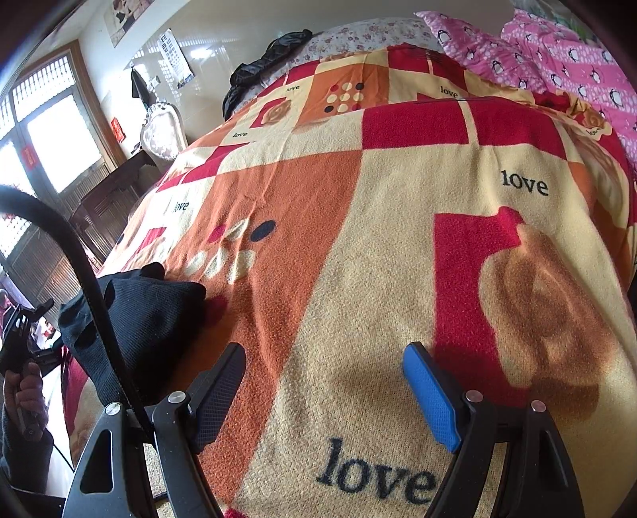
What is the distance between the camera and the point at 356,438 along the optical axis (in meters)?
0.097

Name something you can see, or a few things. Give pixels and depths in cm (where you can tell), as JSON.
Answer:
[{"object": "black cable", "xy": [80, 259]}, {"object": "pants", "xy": [151, 319], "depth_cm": 16.6}, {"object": "blanket", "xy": [358, 259], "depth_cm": 17.8}, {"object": "white chair", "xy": [163, 132], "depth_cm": 118.9}]

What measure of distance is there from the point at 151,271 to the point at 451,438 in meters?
0.305

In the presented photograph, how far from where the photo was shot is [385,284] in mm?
154

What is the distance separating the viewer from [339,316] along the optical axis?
0.149m

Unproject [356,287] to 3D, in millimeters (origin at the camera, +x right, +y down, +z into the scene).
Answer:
(24, 3, 160)

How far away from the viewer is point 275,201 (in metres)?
0.276

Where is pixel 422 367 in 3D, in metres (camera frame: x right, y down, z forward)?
(0.042, 0.035, 0.091)

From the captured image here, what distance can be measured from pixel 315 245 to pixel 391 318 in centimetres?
9.7

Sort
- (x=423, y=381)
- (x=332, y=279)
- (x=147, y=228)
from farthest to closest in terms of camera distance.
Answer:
1. (x=147, y=228)
2. (x=332, y=279)
3. (x=423, y=381)

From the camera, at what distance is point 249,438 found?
4.39 inches

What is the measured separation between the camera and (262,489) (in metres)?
0.089

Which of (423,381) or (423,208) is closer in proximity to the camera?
(423,381)

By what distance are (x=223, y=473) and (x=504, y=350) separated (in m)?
0.165

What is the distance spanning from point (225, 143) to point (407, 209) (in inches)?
27.32

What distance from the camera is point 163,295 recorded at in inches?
7.15

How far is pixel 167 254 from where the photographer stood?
0.306 metres

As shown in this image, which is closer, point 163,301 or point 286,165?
point 163,301
